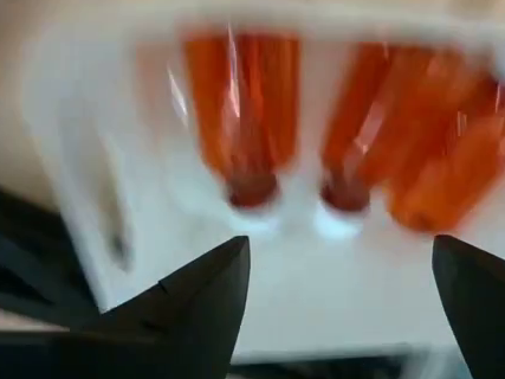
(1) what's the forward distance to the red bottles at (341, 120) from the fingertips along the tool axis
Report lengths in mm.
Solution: 83
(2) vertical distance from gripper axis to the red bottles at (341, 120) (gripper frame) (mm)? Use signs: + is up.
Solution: 21
